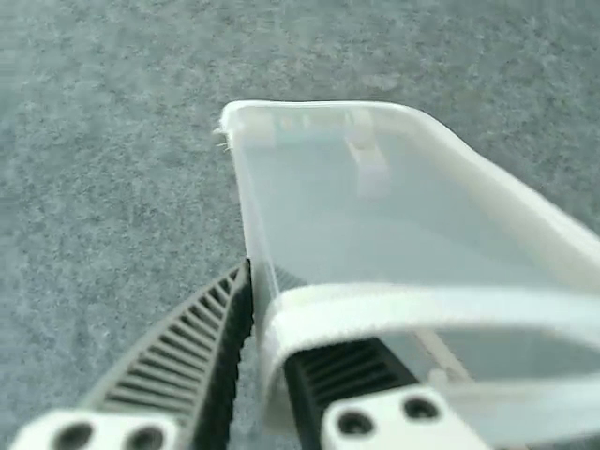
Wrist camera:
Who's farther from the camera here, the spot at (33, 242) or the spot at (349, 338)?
the spot at (33, 242)

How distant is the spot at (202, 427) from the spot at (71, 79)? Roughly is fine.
about 248 millimetres

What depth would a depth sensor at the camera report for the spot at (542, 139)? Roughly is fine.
about 259 millimetres

